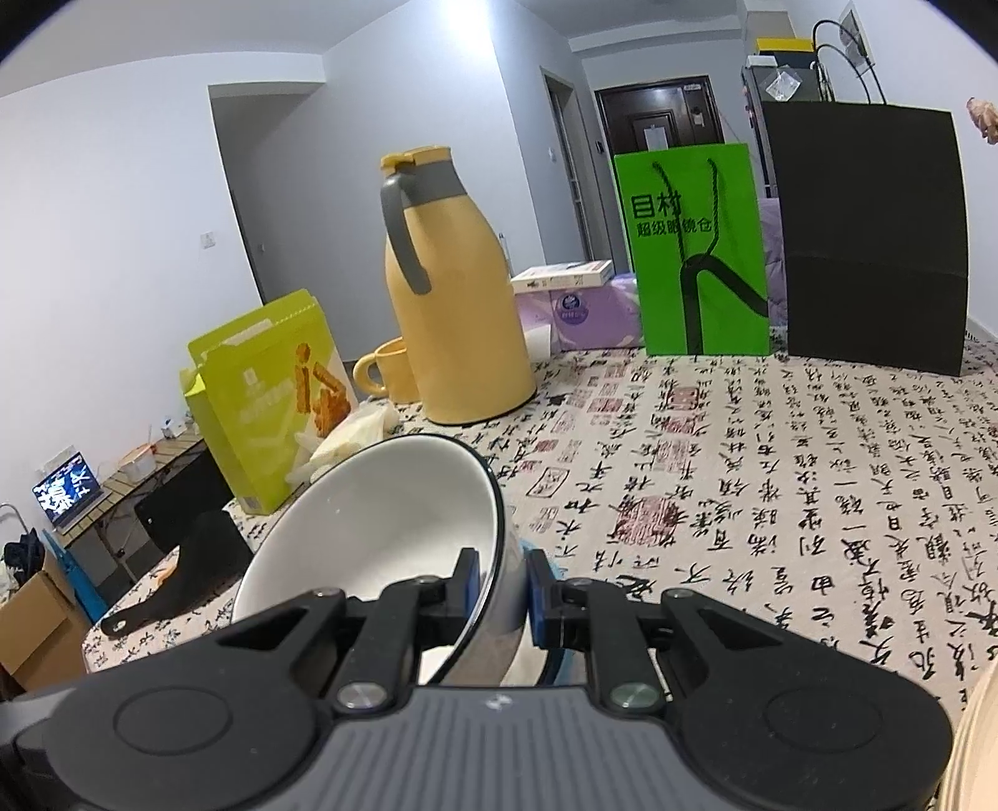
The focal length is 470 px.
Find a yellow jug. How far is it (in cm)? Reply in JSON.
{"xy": [445, 263], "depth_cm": 45.8}
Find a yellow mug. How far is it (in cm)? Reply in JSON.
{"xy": [390, 356], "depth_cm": 63.6}
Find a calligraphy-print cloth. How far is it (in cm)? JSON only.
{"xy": [823, 496], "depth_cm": 29.2}
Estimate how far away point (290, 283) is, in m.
3.775
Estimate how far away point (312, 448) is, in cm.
51.2
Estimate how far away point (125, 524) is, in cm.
148.2
